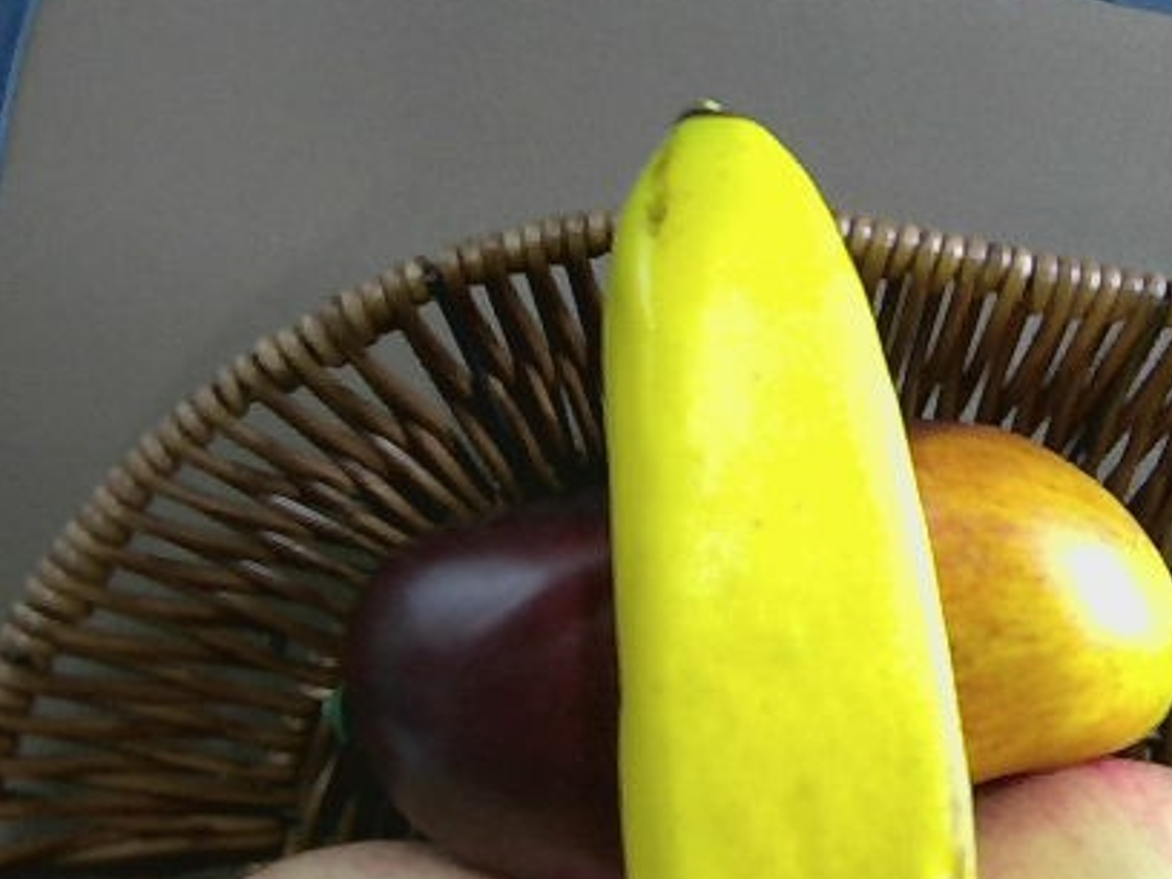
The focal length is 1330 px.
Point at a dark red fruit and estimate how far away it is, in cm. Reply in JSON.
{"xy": [478, 670], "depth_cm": 17.8}
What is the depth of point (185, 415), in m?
0.189
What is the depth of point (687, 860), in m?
0.136
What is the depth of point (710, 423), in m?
0.143
